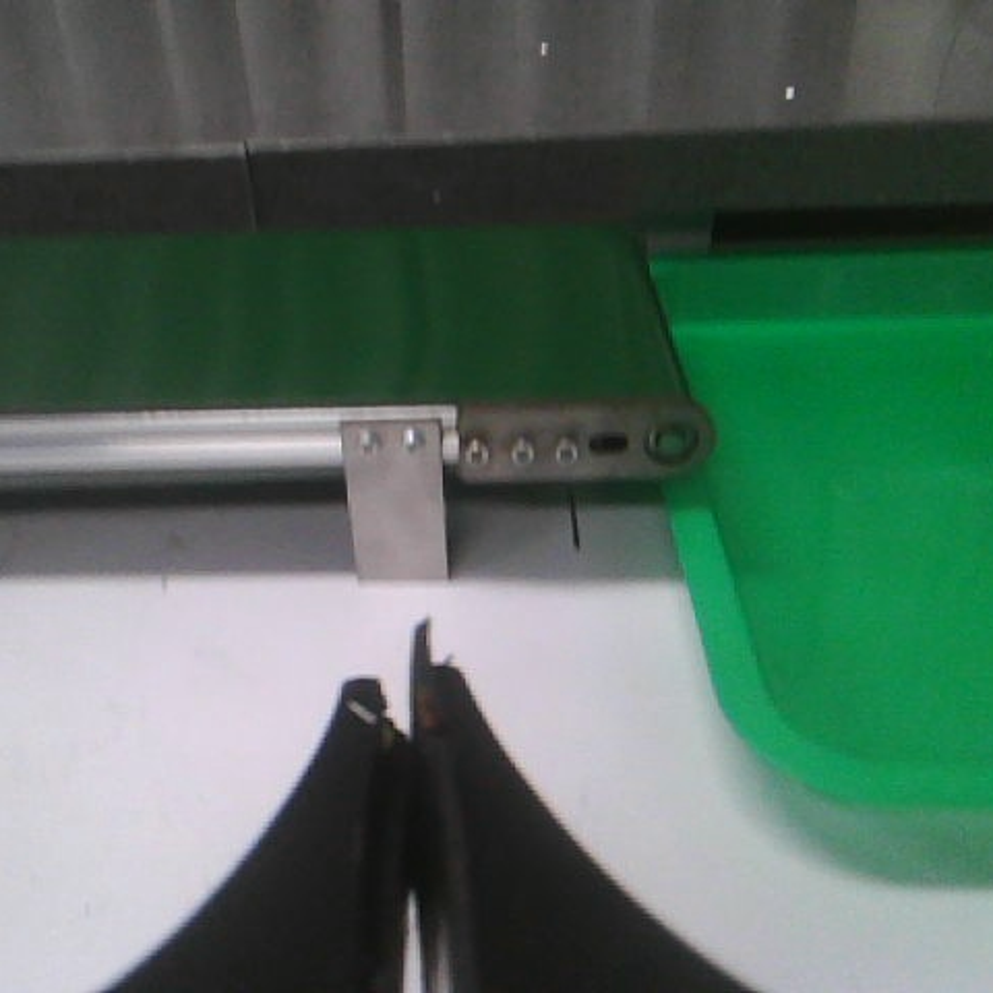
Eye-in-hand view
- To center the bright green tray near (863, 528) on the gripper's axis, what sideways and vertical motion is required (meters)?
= right by 0.172 / down by 0.082
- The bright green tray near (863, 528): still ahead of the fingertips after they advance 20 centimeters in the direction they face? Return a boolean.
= True
